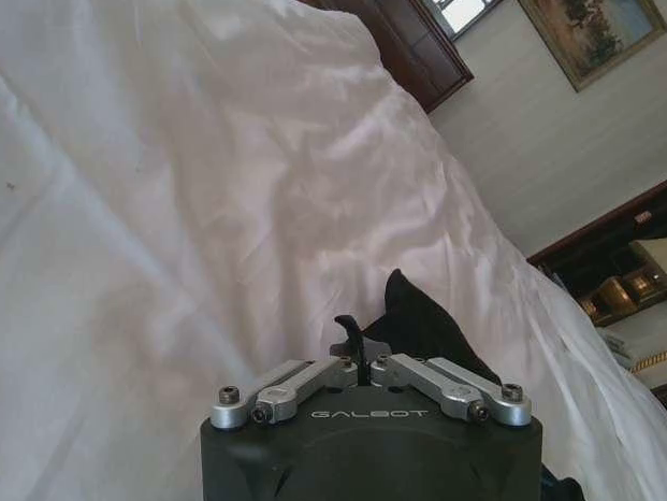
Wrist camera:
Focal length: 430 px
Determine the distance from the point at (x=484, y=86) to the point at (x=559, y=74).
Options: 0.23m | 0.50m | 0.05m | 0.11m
0.50m
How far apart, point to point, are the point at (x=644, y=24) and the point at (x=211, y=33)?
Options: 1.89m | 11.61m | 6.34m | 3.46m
3.46m
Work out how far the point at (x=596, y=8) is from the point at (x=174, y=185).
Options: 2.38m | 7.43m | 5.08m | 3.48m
3.48m
